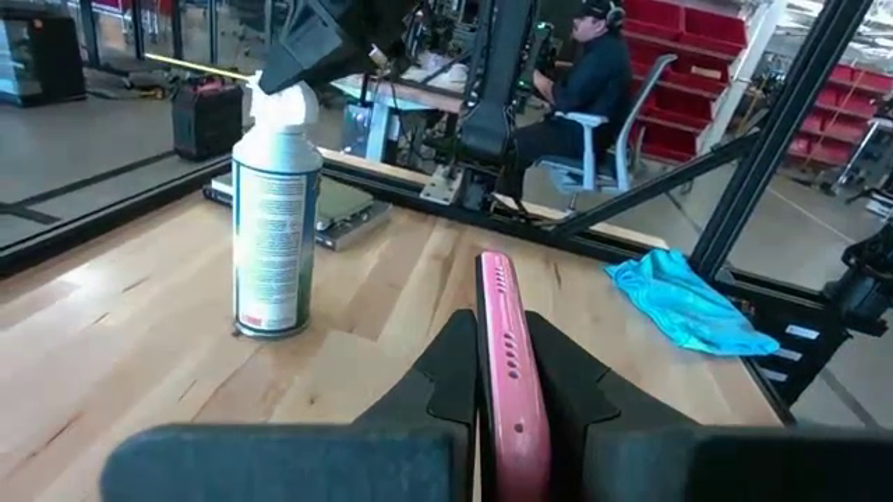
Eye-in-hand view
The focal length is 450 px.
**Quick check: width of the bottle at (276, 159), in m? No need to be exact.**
0.06

